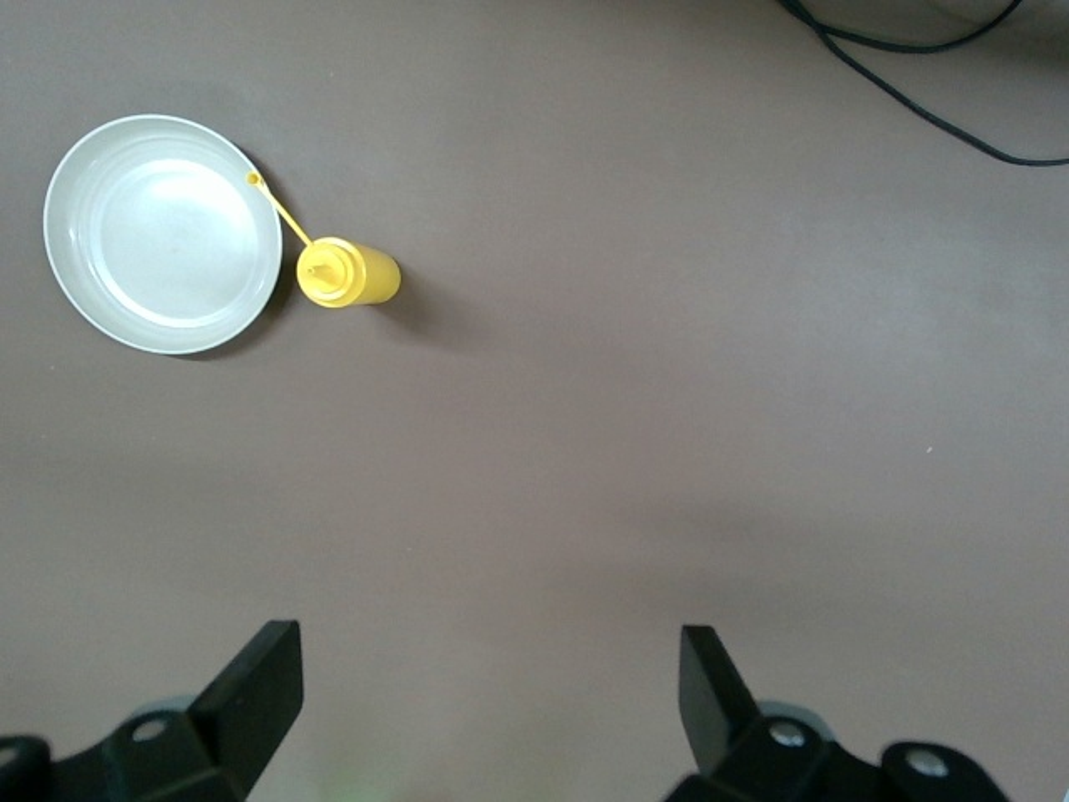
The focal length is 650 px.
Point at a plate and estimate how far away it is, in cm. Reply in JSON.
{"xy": [161, 238], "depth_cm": 56.4}
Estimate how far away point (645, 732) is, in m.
0.66
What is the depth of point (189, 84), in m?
0.55
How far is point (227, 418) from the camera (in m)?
0.60
